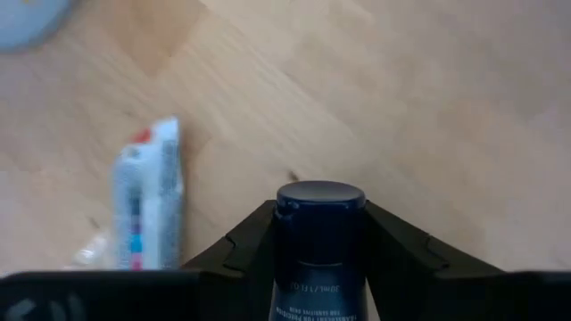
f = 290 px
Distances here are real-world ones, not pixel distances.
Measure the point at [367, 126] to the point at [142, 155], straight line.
10.1 cm.
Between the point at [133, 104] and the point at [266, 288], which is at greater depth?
The point at [133, 104].
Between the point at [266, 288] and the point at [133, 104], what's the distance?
12.3 cm.
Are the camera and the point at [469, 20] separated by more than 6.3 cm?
Yes.
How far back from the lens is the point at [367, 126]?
12.3 cm.
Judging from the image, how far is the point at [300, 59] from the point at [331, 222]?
8.2 cm.
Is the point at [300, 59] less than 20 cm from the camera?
Yes.
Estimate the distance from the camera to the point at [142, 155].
13.0 cm.
